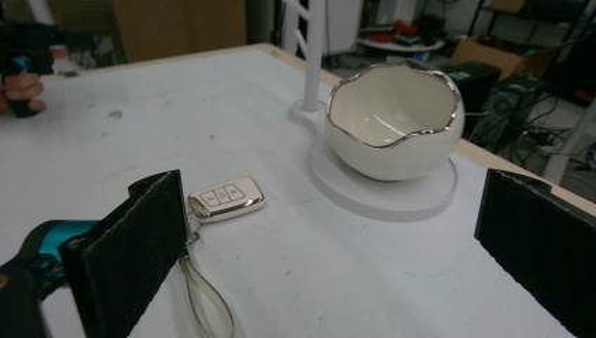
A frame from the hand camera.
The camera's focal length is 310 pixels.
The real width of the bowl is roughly 0.13 m.
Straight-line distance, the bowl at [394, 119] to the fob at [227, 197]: 0.21 m.
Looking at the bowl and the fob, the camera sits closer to the fob.
